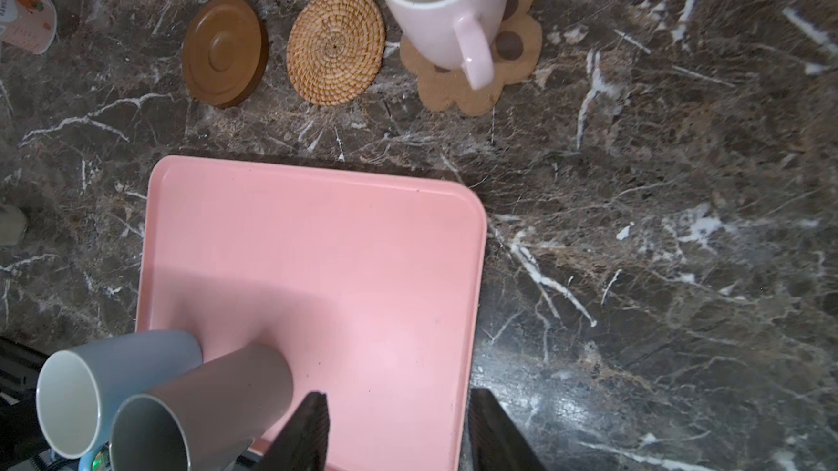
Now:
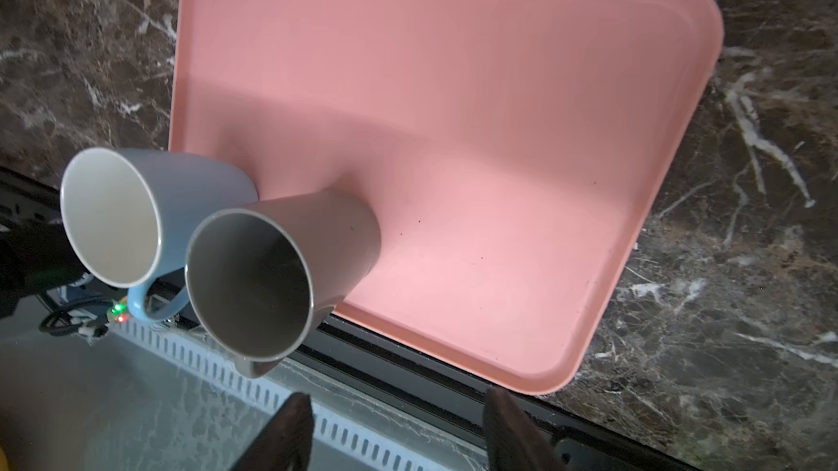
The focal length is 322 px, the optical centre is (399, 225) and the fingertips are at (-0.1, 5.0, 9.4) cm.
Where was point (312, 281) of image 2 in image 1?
[189, 448]
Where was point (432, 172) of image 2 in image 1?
[323, 323]
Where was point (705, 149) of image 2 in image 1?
[508, 287]
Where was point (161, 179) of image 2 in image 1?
[110, 366]
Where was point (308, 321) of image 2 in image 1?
out of view
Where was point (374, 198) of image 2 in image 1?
[284, 347]
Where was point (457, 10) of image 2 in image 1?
[324, 208]
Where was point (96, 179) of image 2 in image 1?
[59, 377]
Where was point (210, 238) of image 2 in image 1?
[125, 420]
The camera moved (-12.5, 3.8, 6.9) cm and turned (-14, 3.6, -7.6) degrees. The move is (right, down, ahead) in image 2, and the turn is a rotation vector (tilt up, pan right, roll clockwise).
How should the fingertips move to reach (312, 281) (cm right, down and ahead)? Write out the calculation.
Match in image 1: (189, 448)
Lens distortion: small
Without the rotation = (189, 448) rotated by (14, -3.6, 7.6) degrees = (165, 326)
Disparity in x = 165 - 312 = -147 px
Pixels from centre = 165 - 399 = -234 px
Depth = (focal length * move right - pixels from centre * move ahead) / disparity = (322 * (-12.5) - (-234) * 6.9) / (-147) = (-4025 - (-1614.6)) / (-147) = -2410.4 / (-147) = 16.4 cm
Right of the camera ≈ -4.4 cm
Down from the camera ≈ 2.7 cm
From the fingertips = (right, down, depth) - fingertips = (-4.4, 2.7, 16.4) - (-0.1, 5.0, 9.4) = (-4.3, -2.3, 7.0) cm
If I closed now, would that point be between the fingertips? no
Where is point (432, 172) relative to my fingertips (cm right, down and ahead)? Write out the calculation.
Match in image 1: (323, 323)
Lens distortion: small
Without the rotation = (323, 323) rotated by (14, -3.6, 7.6) degrees = (298, 231)
Disparity in x = 298 - 432 = -134 px
Pixels from centre = 298 - 399 = -101 px
Depth = (focal length * move right - pixels from centre * move ahead) / disparity = (322 * (-12.5) - (-101) * 6.9) / (-134) = (-4025 - (-696.9)) / (-134) = -3328.1 / (-134) = 24.8 cm
Right of the camera ≈ 2.6 cm
Down from the camera ≈ -3.8 cm
From the fingertips = (right, down, depth) - fingertips = (2.6, -3.8, 24.8) - (-0.1, 5.0, 9.4) = (2.7, -8.8, 15.4) cm
If I closed now, would that point be between the fingertips? no
